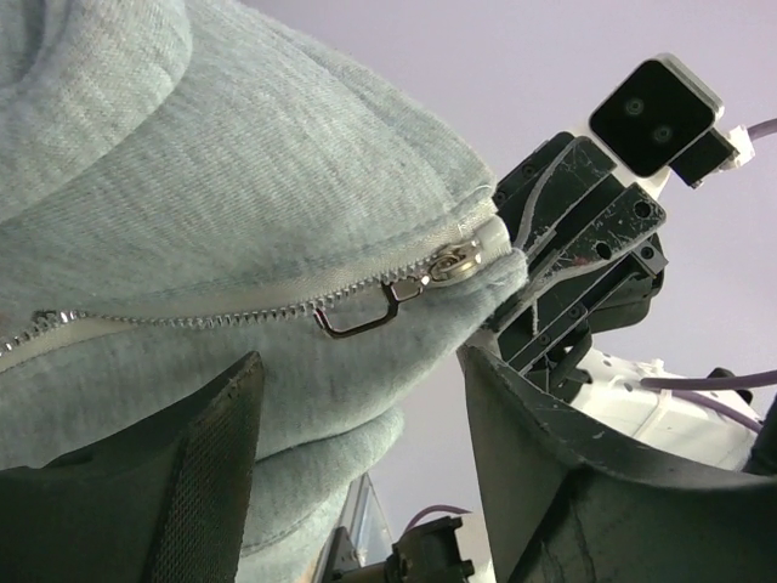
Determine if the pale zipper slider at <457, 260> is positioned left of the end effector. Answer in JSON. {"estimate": false}
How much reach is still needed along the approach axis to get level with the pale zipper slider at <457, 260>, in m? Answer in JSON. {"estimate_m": 0.015}
